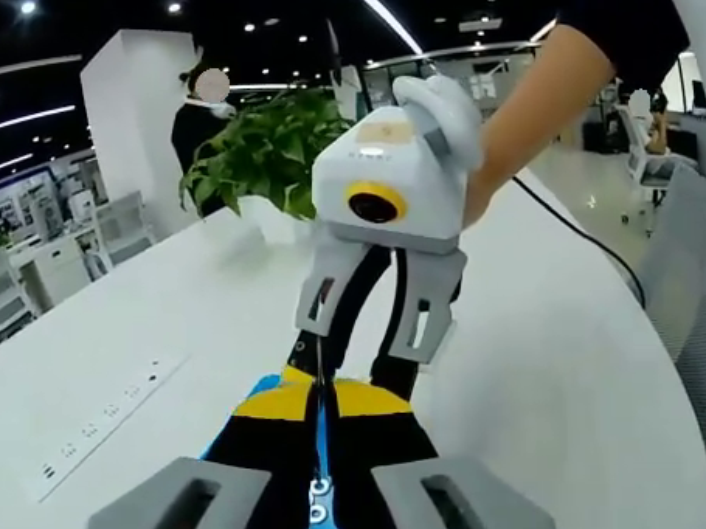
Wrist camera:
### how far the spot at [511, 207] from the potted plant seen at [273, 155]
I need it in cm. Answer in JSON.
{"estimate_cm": 50.9}

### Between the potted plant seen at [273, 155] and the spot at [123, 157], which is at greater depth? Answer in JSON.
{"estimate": "spot at [123, 157]"}

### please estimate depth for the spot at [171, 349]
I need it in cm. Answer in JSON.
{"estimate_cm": 40.1}

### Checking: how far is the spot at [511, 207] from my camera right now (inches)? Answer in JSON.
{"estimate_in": 25.6}

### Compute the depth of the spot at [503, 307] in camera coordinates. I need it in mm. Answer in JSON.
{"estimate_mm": 364}

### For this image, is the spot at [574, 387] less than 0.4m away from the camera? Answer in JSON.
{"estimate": true}

